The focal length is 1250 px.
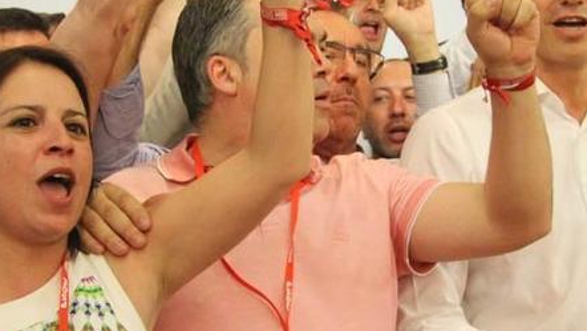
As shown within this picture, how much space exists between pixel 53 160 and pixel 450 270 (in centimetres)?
72

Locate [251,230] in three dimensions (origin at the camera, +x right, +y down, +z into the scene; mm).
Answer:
(-58, 91, 1747)

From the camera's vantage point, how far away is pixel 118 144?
216cm

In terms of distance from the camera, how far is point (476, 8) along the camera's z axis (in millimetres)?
1737

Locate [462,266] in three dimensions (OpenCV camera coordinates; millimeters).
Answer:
(280, 167, 2058)

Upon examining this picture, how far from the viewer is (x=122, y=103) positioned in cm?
212

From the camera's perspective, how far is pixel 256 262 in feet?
6.10

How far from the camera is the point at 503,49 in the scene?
69.9 inches

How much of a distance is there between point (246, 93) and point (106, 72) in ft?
0.71

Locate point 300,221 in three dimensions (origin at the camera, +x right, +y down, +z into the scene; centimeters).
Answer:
(1, 8, 190)

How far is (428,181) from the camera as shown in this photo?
6.43 feet

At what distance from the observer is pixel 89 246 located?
1695 mm

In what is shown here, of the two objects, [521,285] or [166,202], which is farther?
[521,285]

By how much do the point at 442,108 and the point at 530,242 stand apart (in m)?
0.39

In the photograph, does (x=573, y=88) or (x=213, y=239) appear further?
(x=573, y=88)

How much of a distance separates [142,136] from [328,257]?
0.91m

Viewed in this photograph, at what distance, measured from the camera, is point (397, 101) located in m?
3.12

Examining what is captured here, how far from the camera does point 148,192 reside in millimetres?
1917

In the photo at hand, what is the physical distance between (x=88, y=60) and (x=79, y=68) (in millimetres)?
135

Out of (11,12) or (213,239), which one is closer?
(213,239)

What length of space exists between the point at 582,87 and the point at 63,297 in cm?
102
